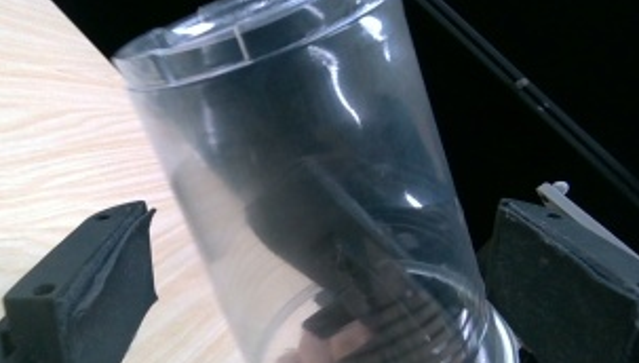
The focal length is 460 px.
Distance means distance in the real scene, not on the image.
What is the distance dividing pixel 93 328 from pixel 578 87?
96.3cm

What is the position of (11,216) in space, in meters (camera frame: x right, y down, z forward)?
(-0.187, 0.021, 0.260)

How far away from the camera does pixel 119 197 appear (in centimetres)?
35.4

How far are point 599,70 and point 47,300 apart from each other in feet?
3.189

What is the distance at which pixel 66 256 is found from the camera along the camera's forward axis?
0.073m

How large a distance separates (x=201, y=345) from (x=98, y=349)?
249mm

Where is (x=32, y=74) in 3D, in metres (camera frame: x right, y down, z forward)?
(-0.256, -0.096, 0.389)

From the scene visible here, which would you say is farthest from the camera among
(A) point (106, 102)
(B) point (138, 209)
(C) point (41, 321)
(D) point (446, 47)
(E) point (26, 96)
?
(D) point (446, 47)

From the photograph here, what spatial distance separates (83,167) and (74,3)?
3.472 feet

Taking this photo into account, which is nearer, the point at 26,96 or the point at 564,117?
the point at 26,96

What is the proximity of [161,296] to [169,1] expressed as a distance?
964 mm

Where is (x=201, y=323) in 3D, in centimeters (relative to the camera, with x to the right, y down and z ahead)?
(-8.4, 10.2, 31.7)

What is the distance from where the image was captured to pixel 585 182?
0.884 meters

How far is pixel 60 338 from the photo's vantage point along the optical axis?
0.062 metres

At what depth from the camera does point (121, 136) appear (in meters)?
0.427

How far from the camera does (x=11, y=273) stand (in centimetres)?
23.2

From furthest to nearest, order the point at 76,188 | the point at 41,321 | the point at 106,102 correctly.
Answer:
the point at 106,102 > the point at 76,188 > the point at 41,321

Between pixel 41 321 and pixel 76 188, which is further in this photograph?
pixel 76 188

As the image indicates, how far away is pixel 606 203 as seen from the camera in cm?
87.3

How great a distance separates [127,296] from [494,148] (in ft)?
3.082

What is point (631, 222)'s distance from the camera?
2.821ft

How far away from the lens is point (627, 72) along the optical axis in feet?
2.739

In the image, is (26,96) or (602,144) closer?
(26,96)
